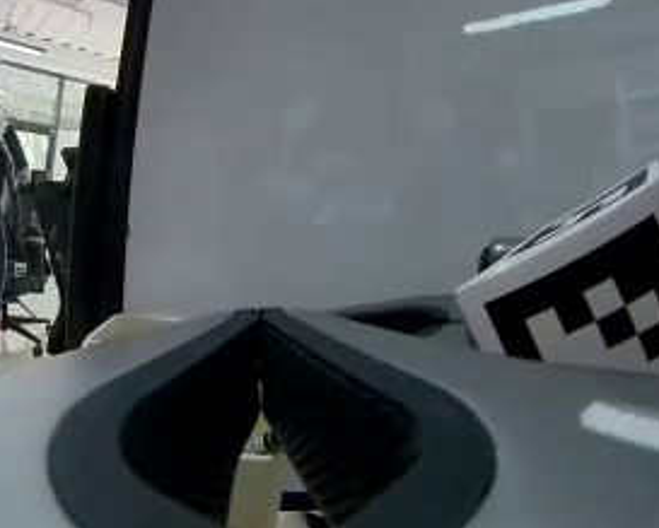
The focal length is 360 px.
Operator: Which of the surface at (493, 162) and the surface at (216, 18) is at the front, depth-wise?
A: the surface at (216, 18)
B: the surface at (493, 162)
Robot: A
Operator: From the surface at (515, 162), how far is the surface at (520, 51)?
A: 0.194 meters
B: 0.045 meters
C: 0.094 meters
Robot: C
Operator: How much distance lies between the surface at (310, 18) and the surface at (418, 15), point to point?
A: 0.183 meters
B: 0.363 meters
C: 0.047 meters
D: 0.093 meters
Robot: D
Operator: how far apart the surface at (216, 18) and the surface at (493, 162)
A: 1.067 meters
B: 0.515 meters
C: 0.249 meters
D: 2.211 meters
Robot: C
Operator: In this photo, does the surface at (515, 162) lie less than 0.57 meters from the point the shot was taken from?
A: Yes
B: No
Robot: A
